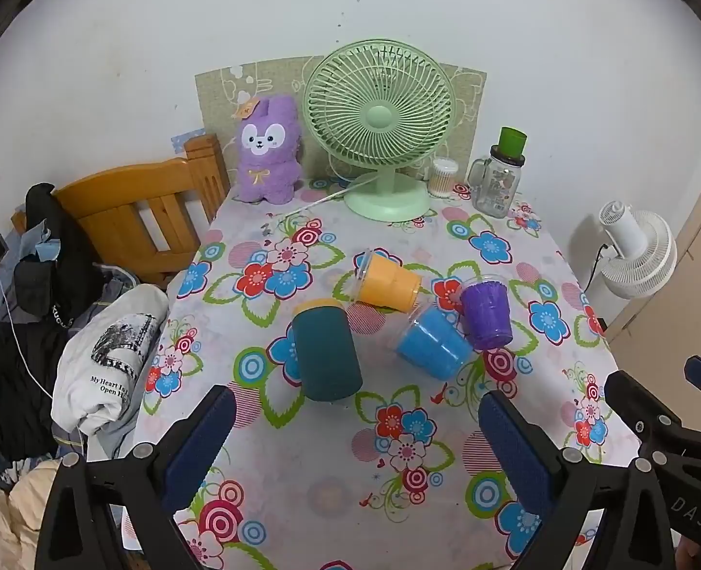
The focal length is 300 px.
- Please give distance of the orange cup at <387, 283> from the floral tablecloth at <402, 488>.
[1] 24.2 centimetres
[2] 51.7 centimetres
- [1]
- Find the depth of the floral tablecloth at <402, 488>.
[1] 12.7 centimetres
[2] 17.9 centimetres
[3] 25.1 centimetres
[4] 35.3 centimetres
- [3]
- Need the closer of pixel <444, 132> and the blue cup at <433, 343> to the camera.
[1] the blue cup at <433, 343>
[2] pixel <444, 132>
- [1]
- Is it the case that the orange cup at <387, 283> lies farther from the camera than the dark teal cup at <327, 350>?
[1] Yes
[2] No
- [1]
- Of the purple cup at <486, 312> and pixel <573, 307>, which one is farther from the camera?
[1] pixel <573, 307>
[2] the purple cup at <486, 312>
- [1]
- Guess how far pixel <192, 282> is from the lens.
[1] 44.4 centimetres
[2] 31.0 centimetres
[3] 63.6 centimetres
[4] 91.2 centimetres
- [1]
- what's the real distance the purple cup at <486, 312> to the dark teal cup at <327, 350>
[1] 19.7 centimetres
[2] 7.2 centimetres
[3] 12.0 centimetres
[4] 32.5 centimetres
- [1]
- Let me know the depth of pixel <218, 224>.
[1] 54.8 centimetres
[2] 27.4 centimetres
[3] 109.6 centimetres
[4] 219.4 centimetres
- [1]
